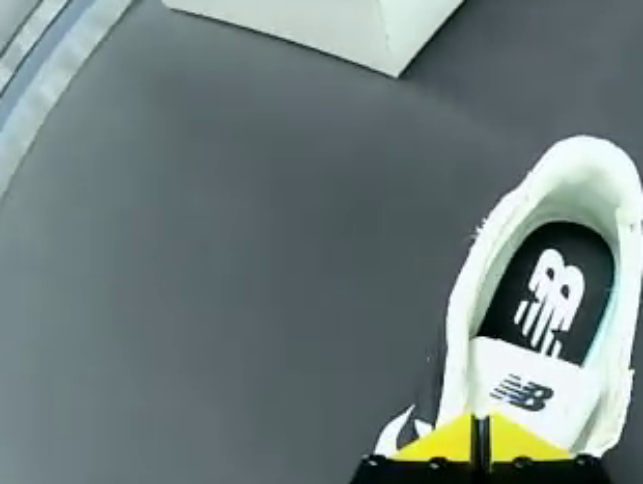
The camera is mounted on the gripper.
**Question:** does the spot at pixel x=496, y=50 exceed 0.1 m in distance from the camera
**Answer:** yep

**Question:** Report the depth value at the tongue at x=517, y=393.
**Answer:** Depth: 0.124 m.

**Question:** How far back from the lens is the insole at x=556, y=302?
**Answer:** About 0.196 m.

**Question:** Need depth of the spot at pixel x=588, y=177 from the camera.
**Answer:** That's 0.157 m.

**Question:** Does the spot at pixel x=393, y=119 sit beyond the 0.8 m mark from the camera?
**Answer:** nope

